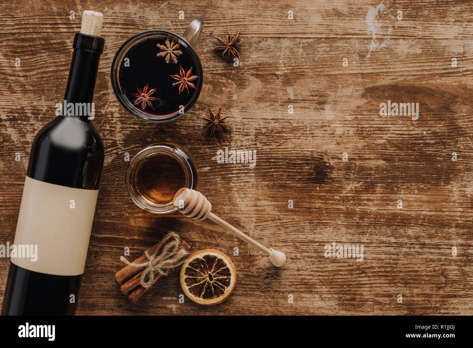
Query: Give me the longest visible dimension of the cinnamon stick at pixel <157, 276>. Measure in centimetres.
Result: 8.6 cm, roughly.
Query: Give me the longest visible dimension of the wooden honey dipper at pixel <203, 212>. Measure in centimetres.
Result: 12.7 cm, roughly.
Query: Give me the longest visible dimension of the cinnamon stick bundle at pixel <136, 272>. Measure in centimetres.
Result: 8.6 cm, roughly.
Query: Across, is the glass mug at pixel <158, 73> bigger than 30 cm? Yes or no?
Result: No
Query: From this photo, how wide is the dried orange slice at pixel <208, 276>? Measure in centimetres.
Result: The dried orange slice at pixel <208, 276>: about 6.0 cm.
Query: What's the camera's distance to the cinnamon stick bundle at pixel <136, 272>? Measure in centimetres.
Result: 49.1 cm from the camera.
